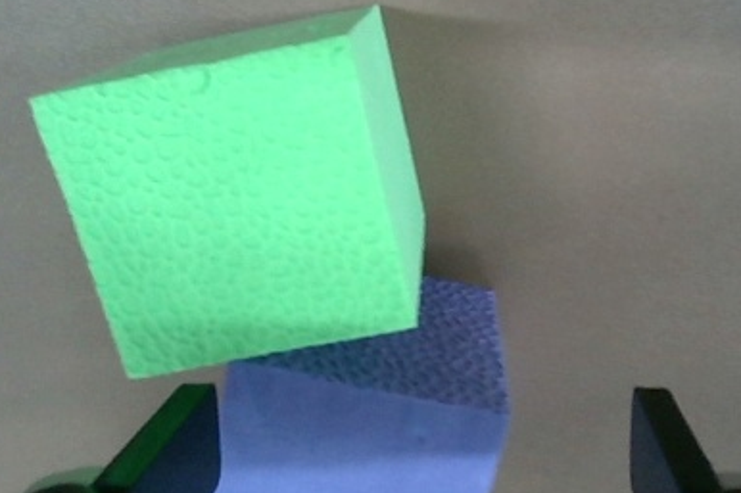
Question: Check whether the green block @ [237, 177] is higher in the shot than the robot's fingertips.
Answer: Yes.

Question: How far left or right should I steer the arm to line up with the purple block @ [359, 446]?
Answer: About 1.3 cm to the left.

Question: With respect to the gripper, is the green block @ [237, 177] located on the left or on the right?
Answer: Should be left.

